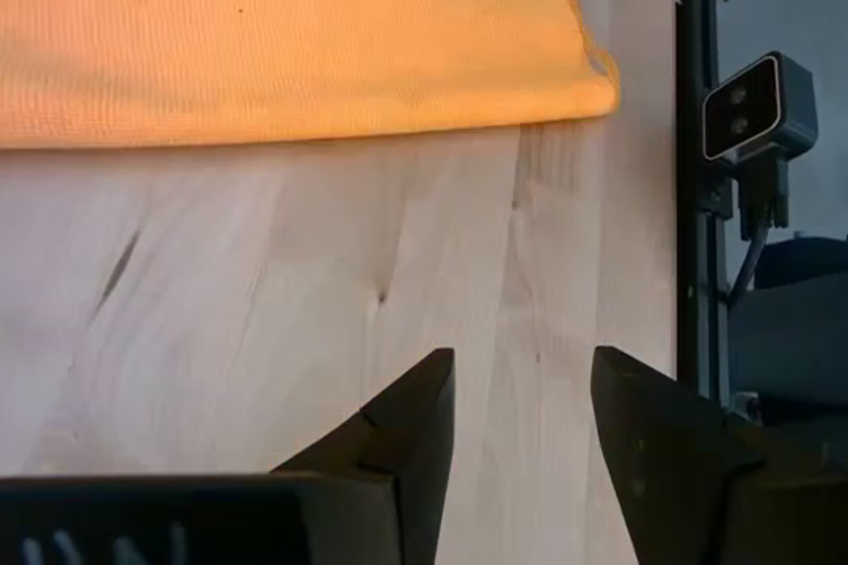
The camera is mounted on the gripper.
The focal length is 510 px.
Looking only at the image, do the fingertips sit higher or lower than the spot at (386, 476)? In the image, the fingertips appear higher than the spot at (386, 476).
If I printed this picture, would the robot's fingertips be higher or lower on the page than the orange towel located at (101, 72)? In the picture, the robot's fingertips appear lower than the orange towel located at (101, 72).
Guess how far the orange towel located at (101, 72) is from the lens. Roughly 7 inches from the viewpoint.
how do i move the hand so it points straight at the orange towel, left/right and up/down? The move is 6 inches to the left and 3 inches up.
